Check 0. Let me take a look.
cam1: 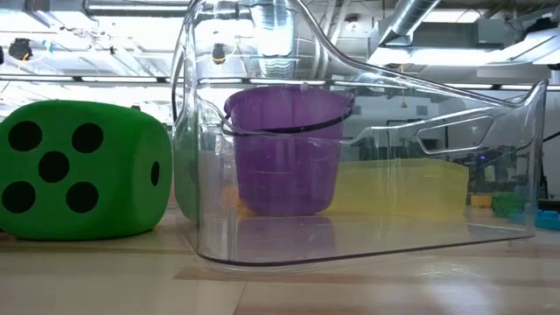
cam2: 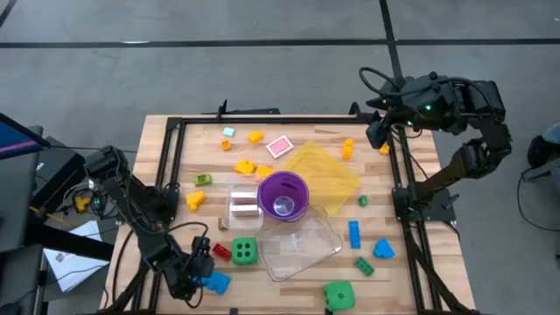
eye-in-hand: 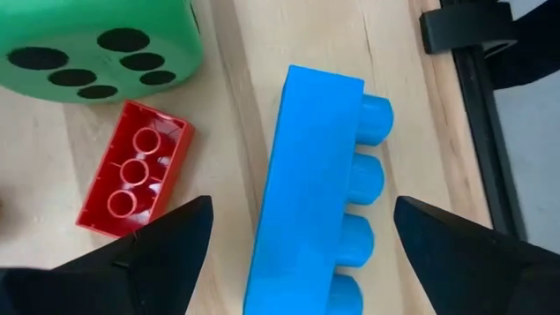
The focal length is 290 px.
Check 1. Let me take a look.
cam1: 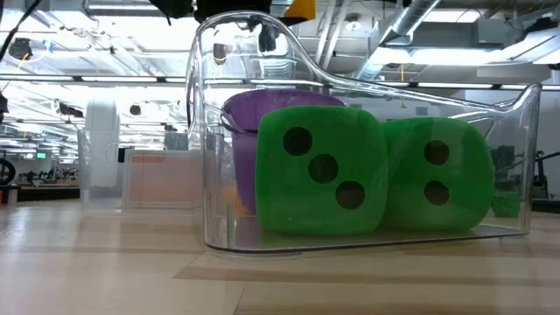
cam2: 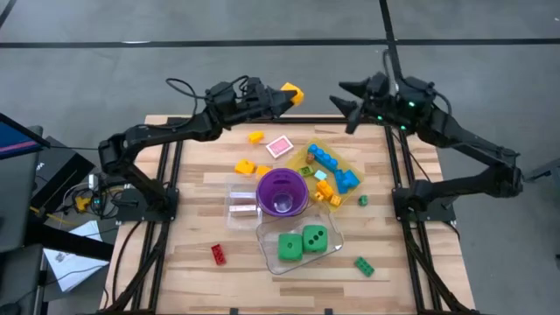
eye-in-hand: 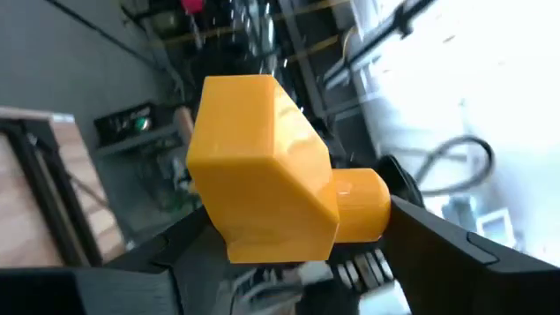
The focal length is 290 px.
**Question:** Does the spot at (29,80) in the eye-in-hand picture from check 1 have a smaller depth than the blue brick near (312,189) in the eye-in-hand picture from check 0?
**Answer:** No.

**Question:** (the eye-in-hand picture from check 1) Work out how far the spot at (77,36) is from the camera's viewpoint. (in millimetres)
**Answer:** 2470 mm.

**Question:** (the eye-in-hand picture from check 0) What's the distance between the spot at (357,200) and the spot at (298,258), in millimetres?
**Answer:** 41 mm.

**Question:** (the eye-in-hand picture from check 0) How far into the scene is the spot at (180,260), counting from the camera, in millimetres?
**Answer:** 79 mm.

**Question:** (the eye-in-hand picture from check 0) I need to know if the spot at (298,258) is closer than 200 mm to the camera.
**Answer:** Yes.

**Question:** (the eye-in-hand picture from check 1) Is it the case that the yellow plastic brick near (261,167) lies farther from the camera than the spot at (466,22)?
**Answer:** No.

